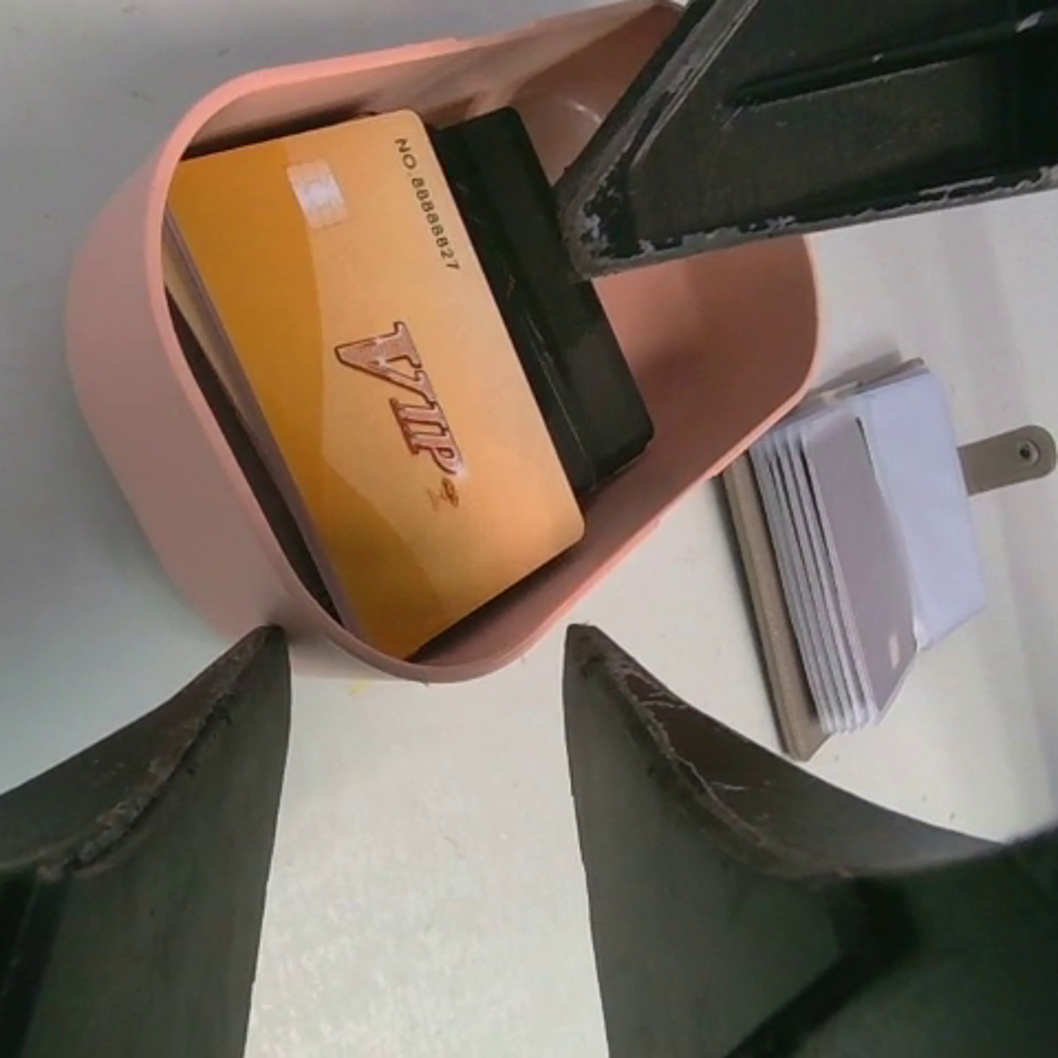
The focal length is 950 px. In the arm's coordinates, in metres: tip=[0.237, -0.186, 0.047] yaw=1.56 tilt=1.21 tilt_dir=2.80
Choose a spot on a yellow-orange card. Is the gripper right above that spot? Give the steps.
Yellow-orange card: pixel (316, 221)
Going straight down, the gripper lands at: (381, 649)
Error right in the picture ≈ -0.017 m
Error up in the picture ≈ 0.071 m
Picture right, in the arm's axes = (cos(yaw), sin(yaw)) = (cos(1.56), sin(1.56)) = (0.011, 1.000)
Picture up, in the arm's axes = (-sin(yaw), cos(yaw)) = (-1.000, 0.011)
Move = error right × picture right + error up × picture up = -0.017 × (0.011, 1.000) + 0.071 × (-1.000, 0.011) = (-0.071, -0.016) m
New position = tip + move = (0.237, -0.186) + (-0.071, -0.016) = (0.166, -0.202) m
Length of the move = √((-0.071)² + (-0.016)²) = 0.073 m
Lined up (within 0.02 m)? 0.073 ≥ 0.02, so no
